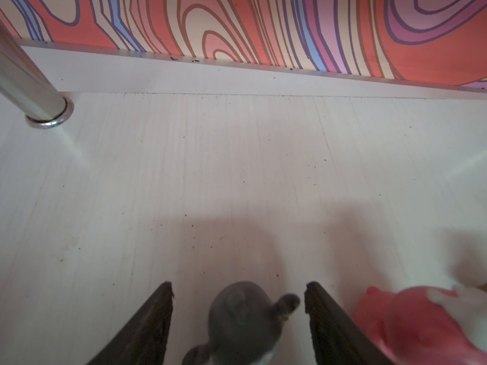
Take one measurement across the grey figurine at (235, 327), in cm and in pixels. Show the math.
Physical size ≈ 2.7 cm
Endpoints: (208, 314), (275, 348)
Size in pixels = √((275 − 208)² + (348 − 314)²) = 75 px
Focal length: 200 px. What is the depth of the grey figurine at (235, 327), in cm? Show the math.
Distance = focal length × physical size / size in pixels = 200 × 2.7 / 75 = 7.2 cm
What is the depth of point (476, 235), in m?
0.14
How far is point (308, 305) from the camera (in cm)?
9.5
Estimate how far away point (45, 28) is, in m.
0.29
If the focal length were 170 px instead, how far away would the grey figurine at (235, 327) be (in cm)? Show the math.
Distance = focal length × physical size / size in pixels = 170 × 2.7 / 75 = 6.1 cm
